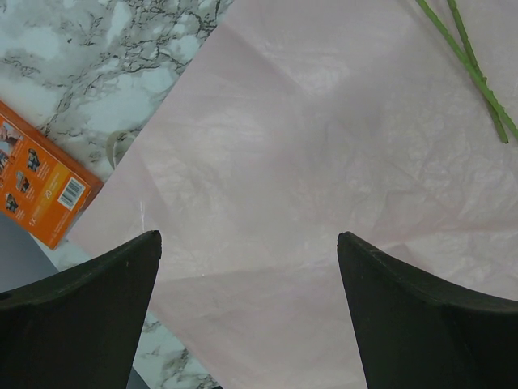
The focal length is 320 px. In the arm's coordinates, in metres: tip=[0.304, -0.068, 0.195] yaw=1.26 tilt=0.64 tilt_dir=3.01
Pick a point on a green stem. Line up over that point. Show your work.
Green stem: pixel (468, 46)
Spot straight below the gripper: (277, 174)
Error right in the picture ≈ 0.160 m
Error up in the picture ≈ 0.113 m
Picture right, in the arm's axes = (cos(yaw), sin(yaw)) = (cos(1.26), sin(1.26)) = (0.306, 0.952)
Picture up, in the arm's axes = (-sin(yaw), cos(yaw)) = (-0.952, 0.306)
Move = error right × picture right + error up × picture up = 0.160 × (0.306, 0.952) + 0.113 × (-0.952, 0.306) = (-0.059, 0.187) m
Target = tip + move = (0.304, -0.068) + (-0.059, 0.187) = (0.245, 0.119) m
Length of the move = √((-0.059)² + 0.187²) = 0.196 m
Lined up before the move (within 0.02 m)? 0.196 ≥ 0.02, so no
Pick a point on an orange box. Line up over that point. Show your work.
Orange box: pixel (45, 186)
Spot straight below the gripper: (277, 174)
Error right in the picture ≈ -0.246 m
Error up in the picture ≈ -0.015 m
Picture right, in the arm's axes = (cos(yaw), sin(yaw)) = (cos(1.26), sin(1.26)) = (0.306, 0.952)
Picture up, in the arm's axes = (-sin(yaw), cos(yaw)) = (-0.952, 0.306)
Move = error right × picture right + error up × picture up = -0.246 × (0.306, 0.952) + (-0.015) × (-0.952, 0.306) = (-0.061, -0.239) m
Target = tip + move = (0.304, -0.068) + (-0.061, -0.239) = (0.243, -0.307) m
Length of the move = √((-0.061)² + (-0.239)²) = 0.247 m
Lined up before the move (within 0.02 m)? 0.247 ≥ 0.02, so no
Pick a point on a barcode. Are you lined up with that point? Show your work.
Barcode: pixel (73, 192)
Spot straight below the gripper: (277, 174)
Error right in the picture ≈ -0.215 m
Error up in the picture ≈ -0.021 m
Picture right, in the arm's axes = (cos(yaw), sin(yaw)) = (cos(1.26), sin(1.26)) = (0.306, 0.952)
Picture up, in the arm's axes = (-sin(yaw), cos(yaw)) = (-0.952, 0.306)
Move = error right × picture right + error up × picture up = -0.215 × (0.306, 0.952) + (-0.021) × (-0.952, 0.306) = (-0.046, -0.211) m
Target = tip + move = (0.304, -0.068) + (-0.046, -0.211) = (0.258, -0.279) m
Length of the move = √((-0.046)² + (-0.211)²) = 0.216 m
Lined up (within 0.02 m)? 0.216 ≥ 0.02, so no
